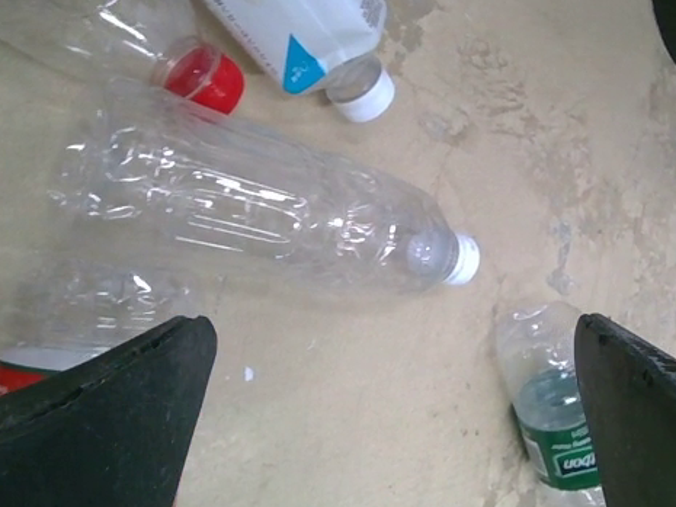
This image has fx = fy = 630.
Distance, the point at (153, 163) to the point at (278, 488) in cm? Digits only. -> 18.2
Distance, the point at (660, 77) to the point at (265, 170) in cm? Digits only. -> 50.4
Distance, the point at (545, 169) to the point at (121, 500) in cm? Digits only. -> 40.9
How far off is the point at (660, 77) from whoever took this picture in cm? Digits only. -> 57.7
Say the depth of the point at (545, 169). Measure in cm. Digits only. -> 45.6
